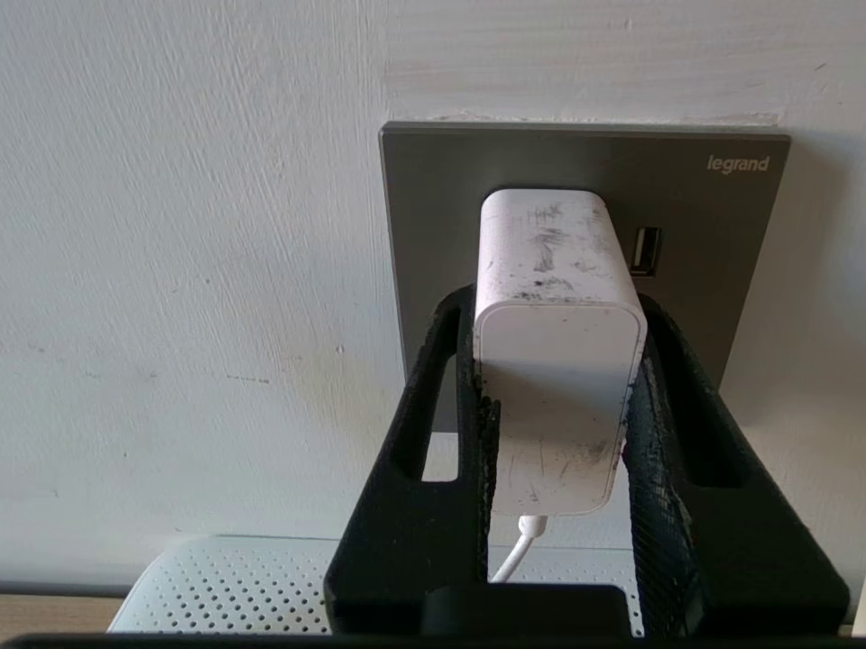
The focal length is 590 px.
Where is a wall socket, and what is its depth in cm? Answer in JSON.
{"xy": [695, 226], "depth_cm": 12.9}
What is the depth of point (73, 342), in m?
0.177
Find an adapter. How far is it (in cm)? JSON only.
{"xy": [557, 351], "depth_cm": 9.9}
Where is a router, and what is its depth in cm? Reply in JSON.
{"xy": [227, 587], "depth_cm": 21.3}
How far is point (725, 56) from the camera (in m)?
0.122
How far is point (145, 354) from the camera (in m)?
0.178
